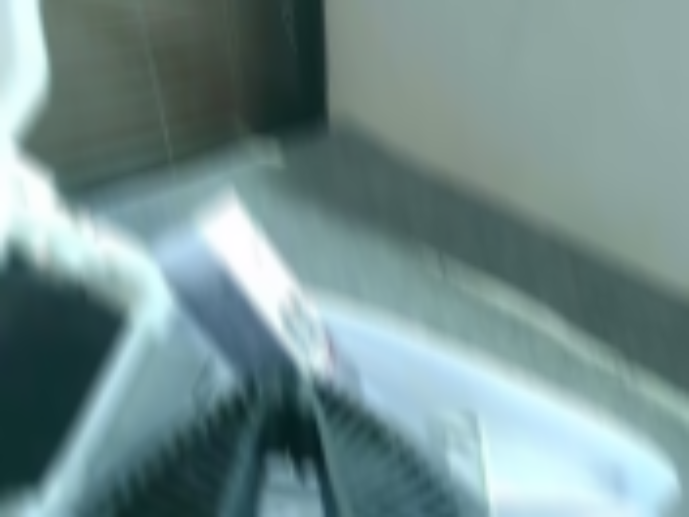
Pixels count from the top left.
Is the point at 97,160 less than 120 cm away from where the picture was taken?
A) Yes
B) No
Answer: A
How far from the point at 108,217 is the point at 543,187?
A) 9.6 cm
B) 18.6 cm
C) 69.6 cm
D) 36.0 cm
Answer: D
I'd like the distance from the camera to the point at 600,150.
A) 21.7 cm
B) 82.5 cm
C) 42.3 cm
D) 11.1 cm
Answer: C
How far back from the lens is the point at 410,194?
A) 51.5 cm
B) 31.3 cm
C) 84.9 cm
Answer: A
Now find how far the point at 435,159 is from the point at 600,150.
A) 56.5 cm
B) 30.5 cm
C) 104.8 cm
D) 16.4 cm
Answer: D
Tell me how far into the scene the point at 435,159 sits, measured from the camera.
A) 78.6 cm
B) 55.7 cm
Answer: B
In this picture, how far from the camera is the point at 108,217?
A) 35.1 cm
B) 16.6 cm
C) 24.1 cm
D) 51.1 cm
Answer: D
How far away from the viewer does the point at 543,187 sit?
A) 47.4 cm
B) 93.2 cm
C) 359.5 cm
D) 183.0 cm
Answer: A
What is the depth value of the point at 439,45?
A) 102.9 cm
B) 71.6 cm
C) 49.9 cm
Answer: C
